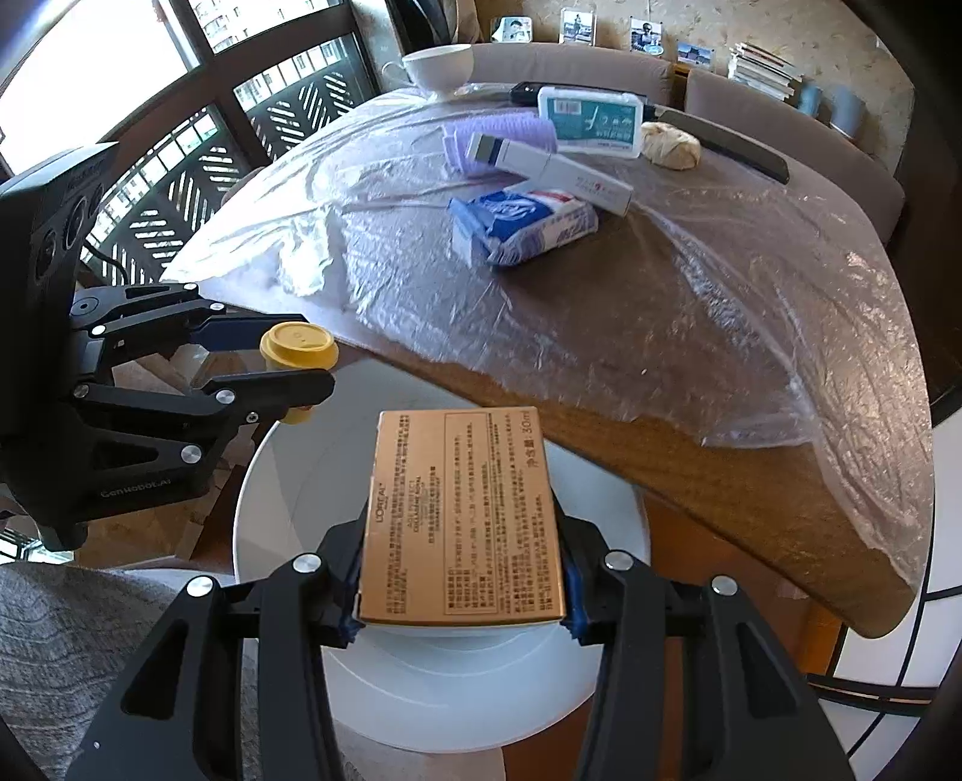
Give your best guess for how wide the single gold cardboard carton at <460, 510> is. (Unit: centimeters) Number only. 4.6
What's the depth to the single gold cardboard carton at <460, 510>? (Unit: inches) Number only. 3.4
